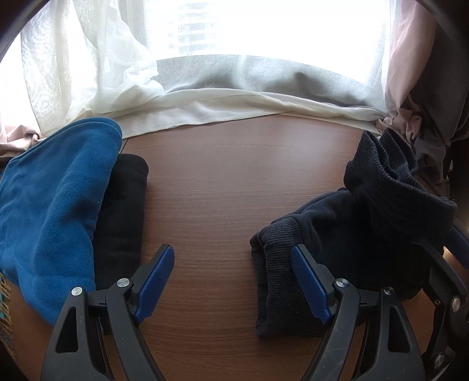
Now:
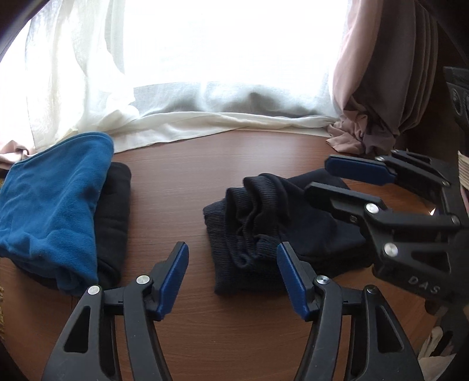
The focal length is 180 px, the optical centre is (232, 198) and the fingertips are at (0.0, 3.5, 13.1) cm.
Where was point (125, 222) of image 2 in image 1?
[135, 238]
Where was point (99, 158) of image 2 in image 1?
[96, 156]
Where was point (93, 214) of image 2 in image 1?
[91, 234]
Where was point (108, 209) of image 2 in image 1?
[114, 223]
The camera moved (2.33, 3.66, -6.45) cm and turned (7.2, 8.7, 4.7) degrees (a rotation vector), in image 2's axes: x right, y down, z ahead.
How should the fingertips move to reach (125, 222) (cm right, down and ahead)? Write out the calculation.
Same point in image 1: (135, 238)
Lens distortion: large, but it has little effect on this depth
With the camera's turn undone = (135, 238) rotated by (-7.2, -8.7, -4.7) degrees = (96, 279)
Parallax in y = 279 − 222 = 57 px
Pixels from centre = 279 − 198 = 81 px
Depth = (focal length × move down − pixels from centre × move ahead) / parallax = (180 × 3.66 − 81 × (-6.45)) / 57 = (658.8 − (-522.45)) / 57 = 1181.25 / 57 = 20.7 cm
Right of the camera ≈ -14.3 cm
Down from the camera ≈ 3.2 cm
From the fingertips = (right, down, depth) − fingertips = (-14.3, 3.2, 20.7) − (0.0, 3.5, 13.1) = (-14.3, -0.3, 7.6) cm
Is that point where the fingertips would close? no
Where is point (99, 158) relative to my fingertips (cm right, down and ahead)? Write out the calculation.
Same point in image 1: (96, 156)
Lens distortion: too large to triangulate
Estimated depth ≈ 17.3 cm
Right of the camera ≈ -16.4 cm
Down from the camera ≈ -4.8 cm
From the fingertips = (right, down, depth) − fingertips = (-16.4, -4.8, 17.3) − (0.0, 3.5, 13.1) = (-16.4, -8.3, 4.2) cm
Is that point where the fingertips would close? no
